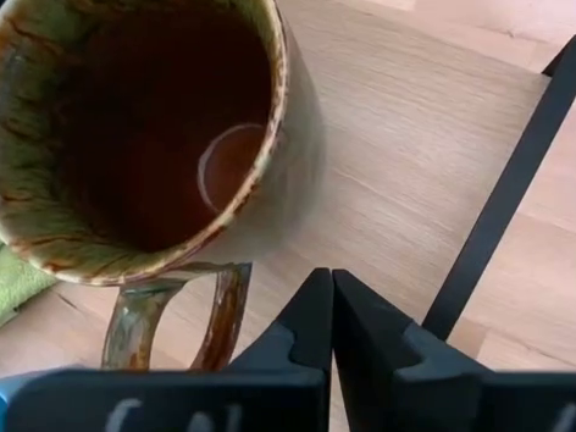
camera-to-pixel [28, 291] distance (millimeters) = 402
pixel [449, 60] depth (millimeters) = 198
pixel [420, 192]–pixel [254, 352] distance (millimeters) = 151
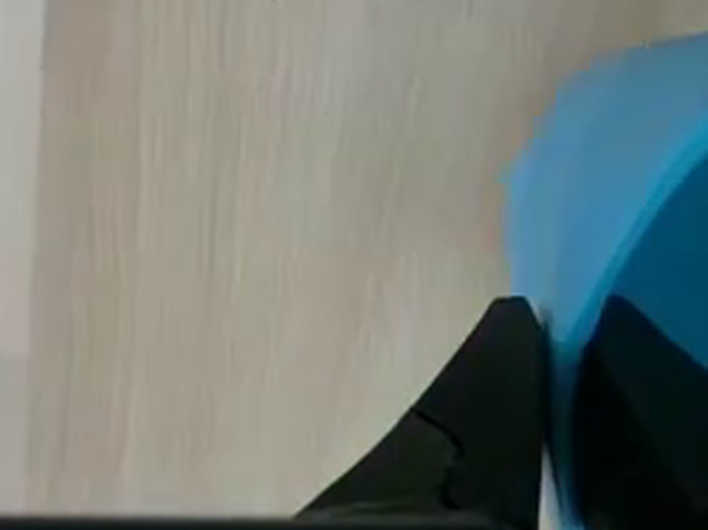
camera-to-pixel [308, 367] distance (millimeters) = 384
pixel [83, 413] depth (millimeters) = 406
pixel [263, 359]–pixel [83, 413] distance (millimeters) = 81
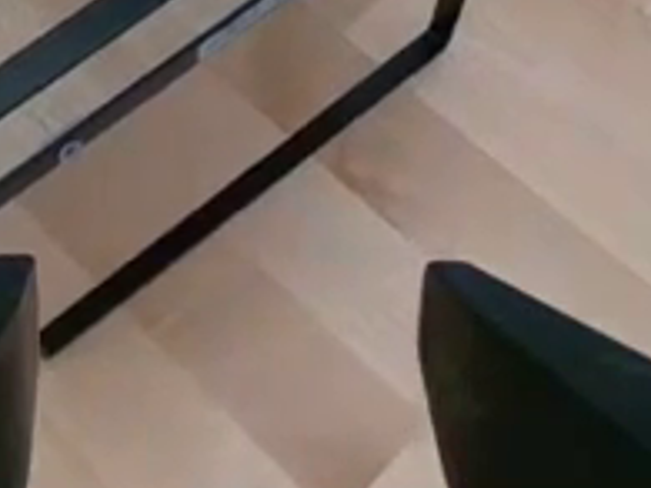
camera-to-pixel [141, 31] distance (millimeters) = 270
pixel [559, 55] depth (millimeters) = 450
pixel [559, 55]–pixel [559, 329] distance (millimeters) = 372
